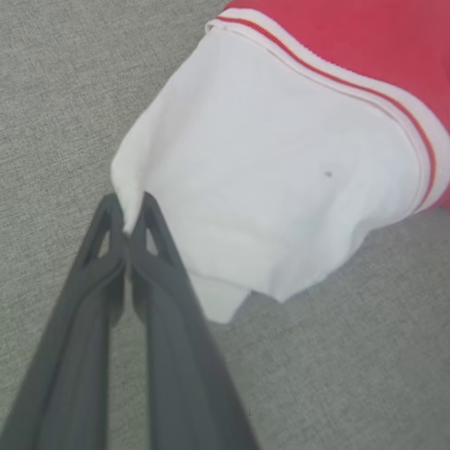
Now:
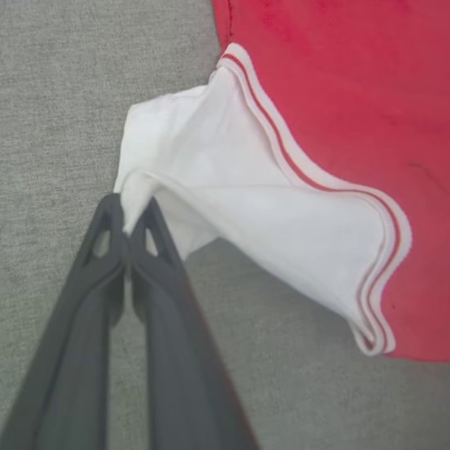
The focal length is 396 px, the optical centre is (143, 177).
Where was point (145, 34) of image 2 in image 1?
hidden
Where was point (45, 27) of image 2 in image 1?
[10, 277]
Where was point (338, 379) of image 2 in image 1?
out of view
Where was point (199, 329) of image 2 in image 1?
on the gripper
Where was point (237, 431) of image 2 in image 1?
on the gripper
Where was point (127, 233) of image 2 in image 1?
on the gripper
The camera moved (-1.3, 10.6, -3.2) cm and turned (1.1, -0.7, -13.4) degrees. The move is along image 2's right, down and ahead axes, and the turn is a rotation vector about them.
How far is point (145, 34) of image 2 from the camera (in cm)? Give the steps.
Same point in image 1: hidden, so can't triangulate
Depth ~ 20.2 cm
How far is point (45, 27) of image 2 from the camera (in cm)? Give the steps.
Same point in image 1: (10, 277)
Lens distortion: small
Corrected for the turn = (10, 277) rotated by (-1.1, 0.7, 13.4) degrees = (-6, 252)
Parallax in y = 252 - 27 = 225 px
Pixels from centre = 252 - 177 = 75 px
Depth = (focal length * move down - pixels from centre * move ahead) / parallax = (396 * 10.6 - 75 * (-3.2)) / 225 = (4197.6 - (-240)) / 225 = 4437.6 / 225 = 19.7 cm
